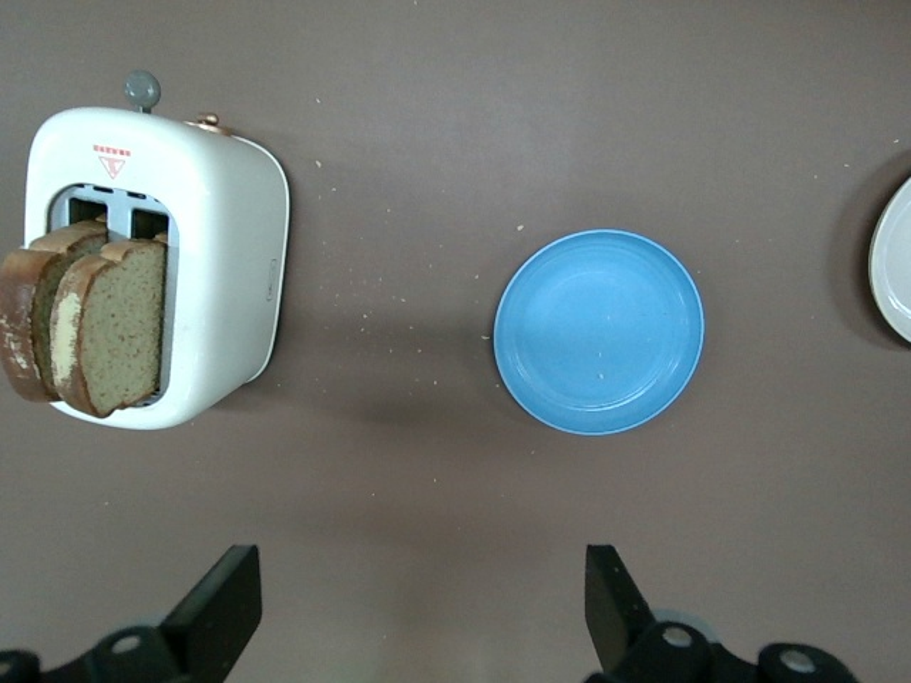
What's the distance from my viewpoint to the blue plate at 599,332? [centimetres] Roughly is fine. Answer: About 54 centimetres from the camera.
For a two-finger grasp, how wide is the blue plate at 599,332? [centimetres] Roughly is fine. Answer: 20 centimetres wide.
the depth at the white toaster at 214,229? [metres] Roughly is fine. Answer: 0.37 metres from the camera.
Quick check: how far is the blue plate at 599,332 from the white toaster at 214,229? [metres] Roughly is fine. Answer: It's about 0.35 metres.
